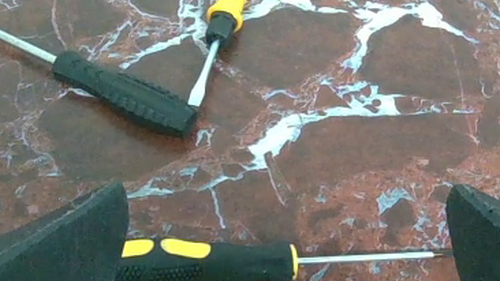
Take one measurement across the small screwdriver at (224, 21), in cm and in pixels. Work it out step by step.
Actual size ≈ 1.9 cm
Opposite edges: (206, 16), (241, 26)
Apparent size = √((241 − 206)² + (26 − 16)²) = 36 px
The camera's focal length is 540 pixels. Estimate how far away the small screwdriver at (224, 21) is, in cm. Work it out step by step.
Depth = focal length × actual size ÷ apparent size = 540 × 1.9 ÷ 36 = 28.5 cm
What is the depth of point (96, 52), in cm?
27.5
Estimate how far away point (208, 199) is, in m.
0.237
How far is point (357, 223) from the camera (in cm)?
24.0
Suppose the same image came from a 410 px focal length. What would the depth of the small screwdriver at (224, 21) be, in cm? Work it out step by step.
Depth = focal length × actual size ÷ apparent size = 410 × 1.9 ÷ 36 = 21.6 cm
